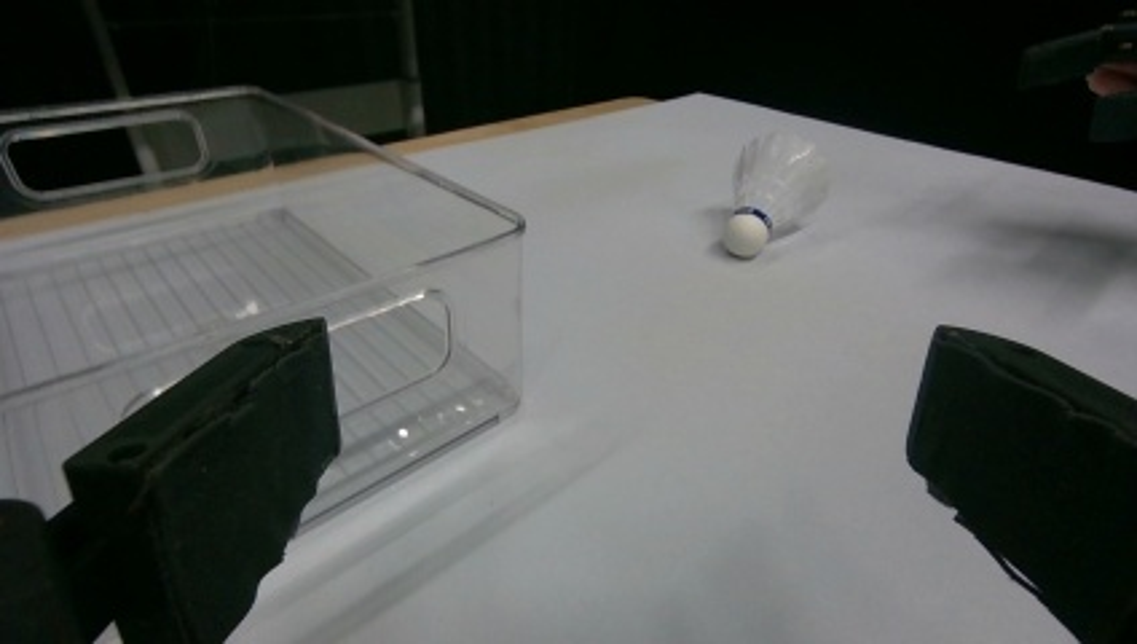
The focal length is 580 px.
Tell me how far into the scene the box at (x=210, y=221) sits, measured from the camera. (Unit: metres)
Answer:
It's 0.363 metres away.
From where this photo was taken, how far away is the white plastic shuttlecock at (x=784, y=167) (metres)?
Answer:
The camera is 0.355 metres from the white plastic shuttlecock at (x=784, y=167).
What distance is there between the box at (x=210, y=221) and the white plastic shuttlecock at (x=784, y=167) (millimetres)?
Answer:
Around 358 millimetres.
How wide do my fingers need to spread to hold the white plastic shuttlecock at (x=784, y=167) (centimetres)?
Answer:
Something like 5.3 centimetres.
